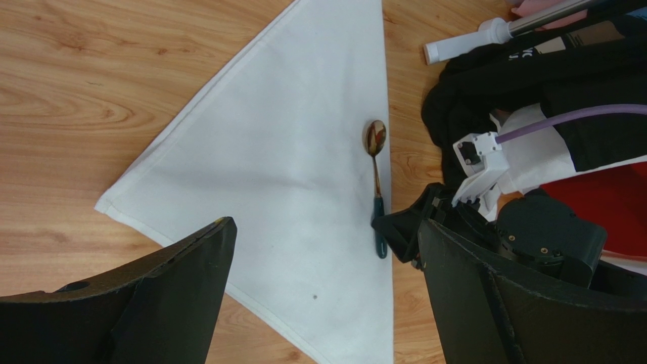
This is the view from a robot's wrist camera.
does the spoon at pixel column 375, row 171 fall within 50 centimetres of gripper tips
yes

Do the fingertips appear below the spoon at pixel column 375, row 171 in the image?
yes

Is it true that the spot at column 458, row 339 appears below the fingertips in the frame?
yes

